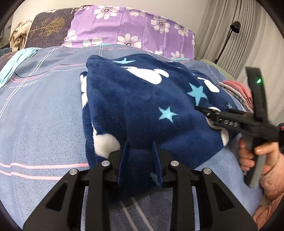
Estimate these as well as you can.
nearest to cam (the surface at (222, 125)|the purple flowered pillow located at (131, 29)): The surface at (222, 125).
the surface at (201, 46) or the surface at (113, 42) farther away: The surface at (201, 46).
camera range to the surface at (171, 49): 1001 mm.
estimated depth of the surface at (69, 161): 94 mm.
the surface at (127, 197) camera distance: 86 mm.
